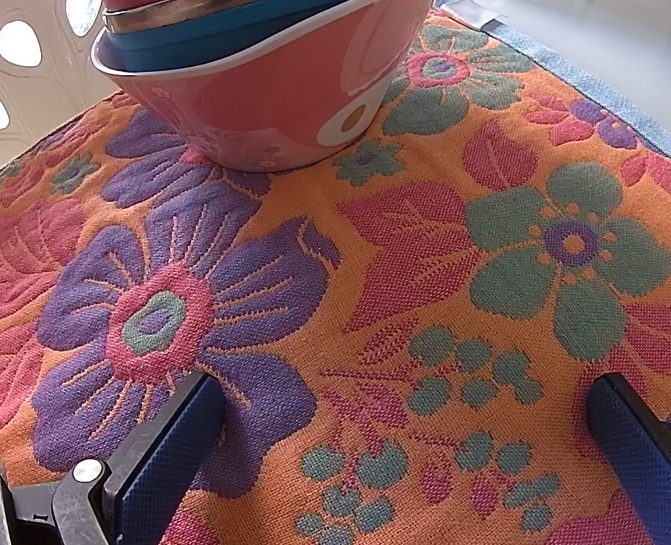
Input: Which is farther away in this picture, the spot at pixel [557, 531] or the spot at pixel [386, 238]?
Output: The spot at pixel [386, 238]
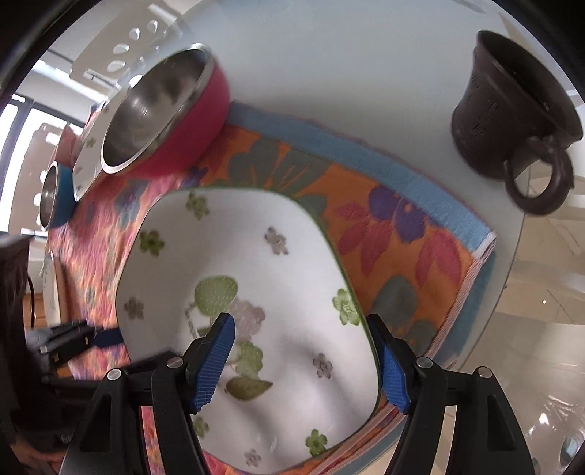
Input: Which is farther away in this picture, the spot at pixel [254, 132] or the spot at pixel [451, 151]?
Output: The spot at pixel [254, 132]
